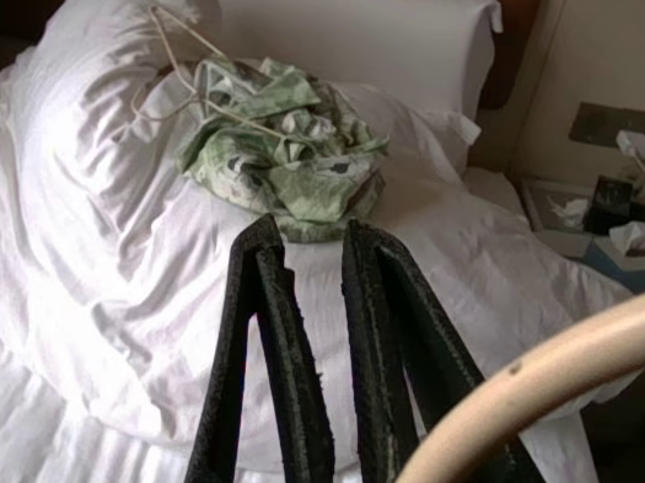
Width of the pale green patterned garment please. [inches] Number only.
10.5
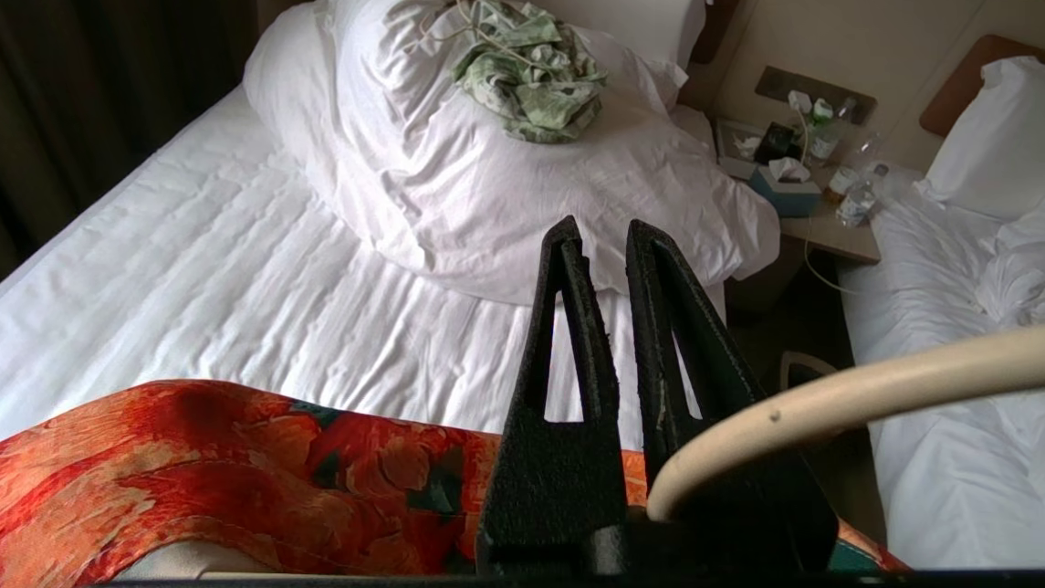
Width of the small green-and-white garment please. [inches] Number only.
11.4
